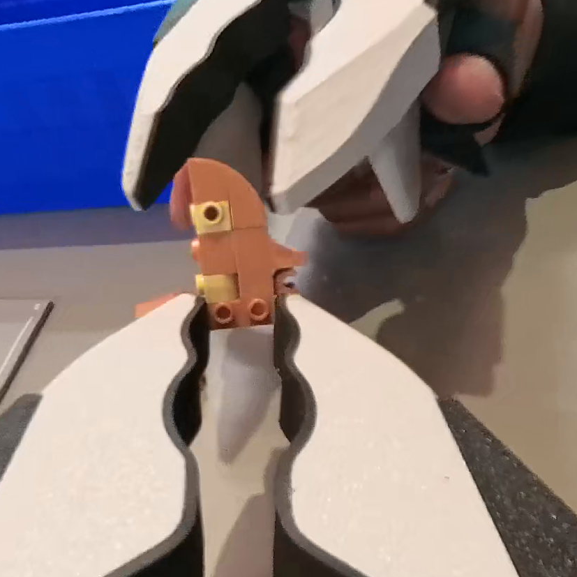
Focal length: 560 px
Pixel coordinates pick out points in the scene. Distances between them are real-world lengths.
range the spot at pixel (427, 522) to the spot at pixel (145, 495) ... 37 millimetres
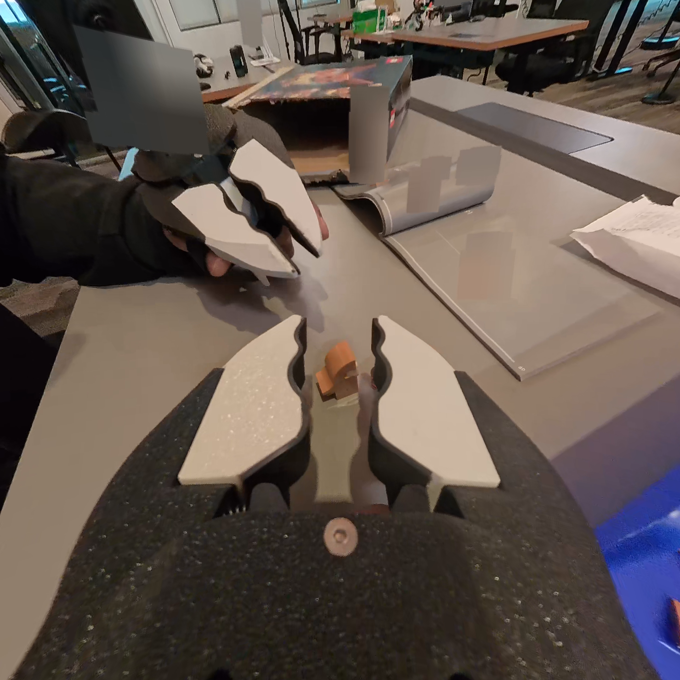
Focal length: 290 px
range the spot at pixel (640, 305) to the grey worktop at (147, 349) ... 387 millimetres
